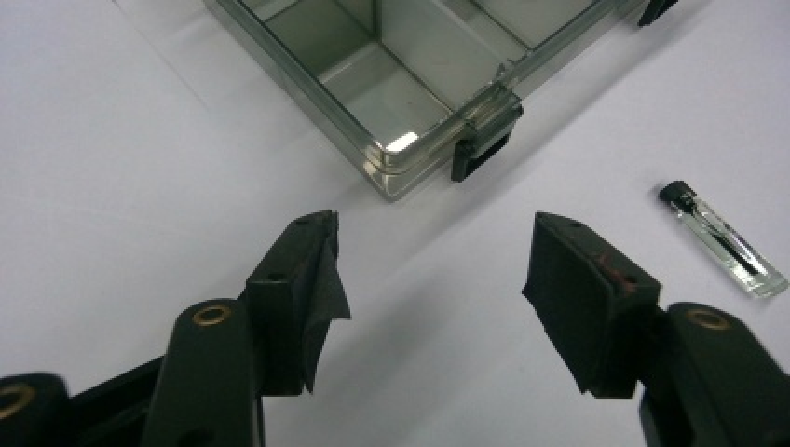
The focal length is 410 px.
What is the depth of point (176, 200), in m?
0.15
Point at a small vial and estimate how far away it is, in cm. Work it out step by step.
Position in the image: (723, 241)
Edges: (711, 252), (733, 229)
Size in the image = √((733 - 711)² + (252 - 229)²) = 32 px
Actual size ≈ 1.2 cm
Depth = focal length × actual size / size in the image = 410 × 1.2 / 32 = 15.4 cm
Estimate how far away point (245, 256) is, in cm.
14.5
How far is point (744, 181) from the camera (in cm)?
16.3
